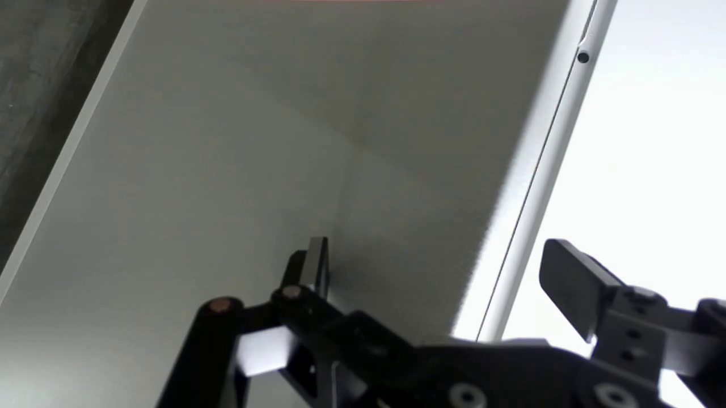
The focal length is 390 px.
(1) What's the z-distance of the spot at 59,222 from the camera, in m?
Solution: About 0.518 m
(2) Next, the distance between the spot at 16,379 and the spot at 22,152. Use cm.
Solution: About 62.0 cm
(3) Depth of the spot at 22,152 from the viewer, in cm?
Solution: About 88.5 cm
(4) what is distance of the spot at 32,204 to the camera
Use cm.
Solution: About 87.2 cm
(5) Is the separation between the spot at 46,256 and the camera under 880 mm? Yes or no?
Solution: Yes
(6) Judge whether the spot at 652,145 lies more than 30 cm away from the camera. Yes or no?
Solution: Yes
